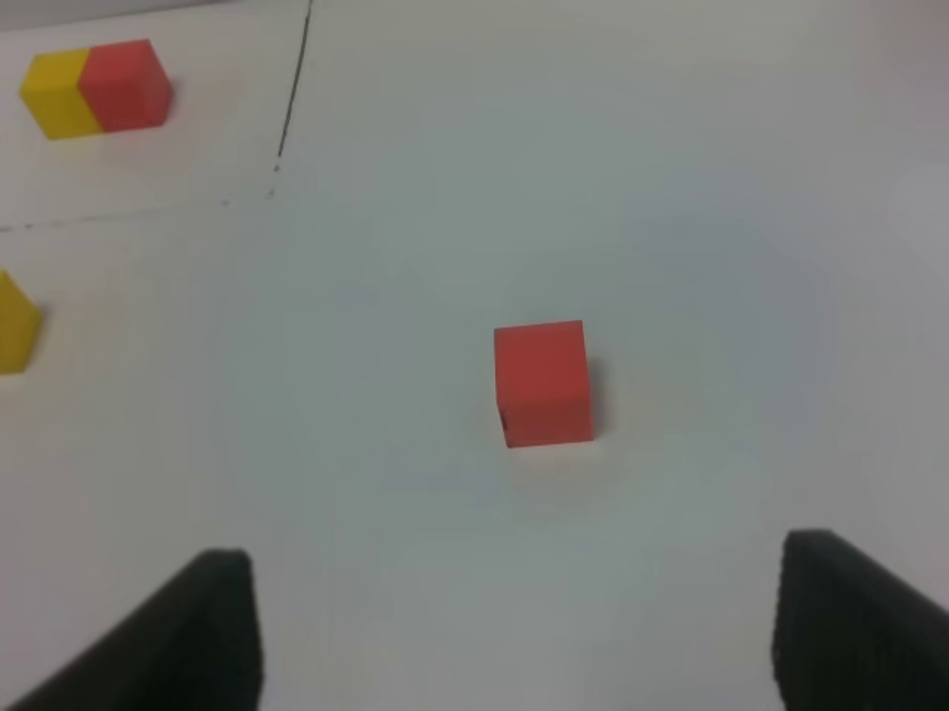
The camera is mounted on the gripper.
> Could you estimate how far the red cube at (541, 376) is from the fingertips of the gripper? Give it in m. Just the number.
0.252
